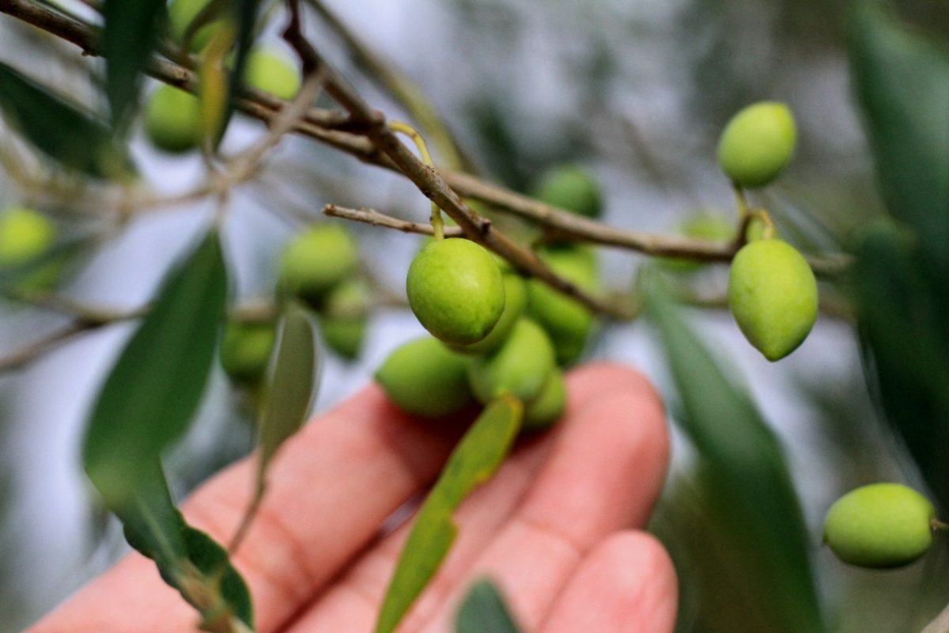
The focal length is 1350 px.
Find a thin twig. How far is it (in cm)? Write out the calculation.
Pixel: (387, 221)
Endpoints: (323, 208), (463, 234)
Span in the image = √((463 − 323)² + (234 − 208)²) = 142 px
Actual span ≈ 2.2 cm
Depth = focal length × actual span / span in the image = 1350 × 2.2 / 142 = 20.9 cm
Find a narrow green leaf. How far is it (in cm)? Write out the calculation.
Pixel: (156, 376)
Endpoints: (101, 494), (217, 237)
Span in the image = √((217 − 101)² + (494 − 237)²) = 282 px
Actual span ≈ 4.1 cm
Depth = focal length × actual span / span in the image = 1350 × 4.1 / 282 = 19.6 cm
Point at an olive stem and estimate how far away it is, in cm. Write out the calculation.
Pixel: (427, 161)
Endpoints: (406, 123), (444, 238)
Span in the image = √((444 − 406)² + (238 − 123)²) = 121 px
Actual span ≈ 2.0 cm
Depth = focal length × actual span / span in the image = 1350 × 2.0 / 121 = 22.3 cm
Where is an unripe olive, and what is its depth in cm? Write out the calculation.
Pixel: (773, 296)
Endpoints: (762, 239), (783, 357)
Span in the image = √((783 − 762)² + (357 − 239)²) = 120 px
Actual span ≈ 2.0 cm
Depth = focal length × actual span / span in the image = 1350 × 2.0 / 120 = 22.5 cm
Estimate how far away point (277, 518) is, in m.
0.334
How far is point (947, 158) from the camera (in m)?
0.222
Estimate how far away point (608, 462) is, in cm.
32.1
